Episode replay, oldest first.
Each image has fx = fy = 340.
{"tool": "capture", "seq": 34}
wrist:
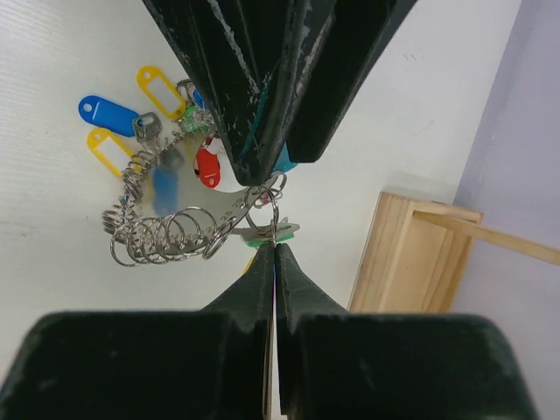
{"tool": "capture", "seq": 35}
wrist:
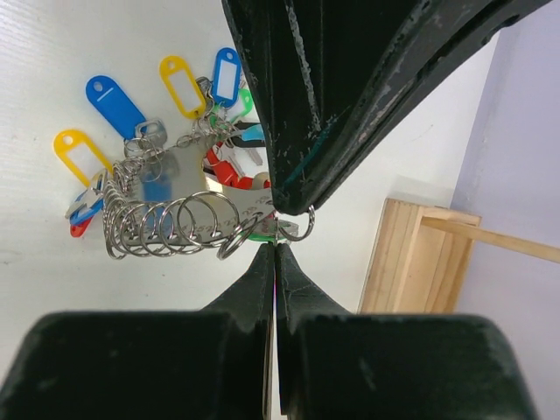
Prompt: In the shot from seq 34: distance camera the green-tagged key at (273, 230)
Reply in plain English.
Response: The estimated depth of the green-tagged key at (273, 230) from the camera is 14.8 cm.

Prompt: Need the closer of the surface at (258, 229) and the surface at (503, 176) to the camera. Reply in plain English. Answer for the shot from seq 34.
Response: Looking at the surface at (258, 229) and the surface at (503, 176), what sits nearer the lens is the surface at (258, 229).

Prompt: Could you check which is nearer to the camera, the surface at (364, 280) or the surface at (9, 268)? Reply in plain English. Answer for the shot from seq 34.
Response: Between the surface at (364, 280) and the surface at (9, 268), the one that comes first in depth is the surface at (9, 268).

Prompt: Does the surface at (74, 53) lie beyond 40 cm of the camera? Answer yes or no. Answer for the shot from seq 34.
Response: No.

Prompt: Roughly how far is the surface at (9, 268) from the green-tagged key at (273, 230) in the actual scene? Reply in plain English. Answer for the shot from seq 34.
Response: In the real scene, the surface at (9, 268) and the green-tagged key at (273, 230) are separated by 23.8 cm, point to point.

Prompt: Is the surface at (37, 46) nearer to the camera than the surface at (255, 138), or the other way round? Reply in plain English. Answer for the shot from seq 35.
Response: Between the surface at (255, 138) and the surface at (37, 46), the one that comes first in depth is the surface at (37, 46).

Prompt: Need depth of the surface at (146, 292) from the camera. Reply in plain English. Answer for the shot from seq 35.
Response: Relative to the camera, the surface at (146, 292) sits at a depth of 28.1 cm.

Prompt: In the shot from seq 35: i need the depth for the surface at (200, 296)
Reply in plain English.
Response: The surface at (200, 296) has a depth from the camera of 31.6 cm.

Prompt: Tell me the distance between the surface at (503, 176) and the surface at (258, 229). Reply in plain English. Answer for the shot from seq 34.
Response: Going straight from the surface at (503, 176) to the surface at (258, 229) covers 59.5 cm.

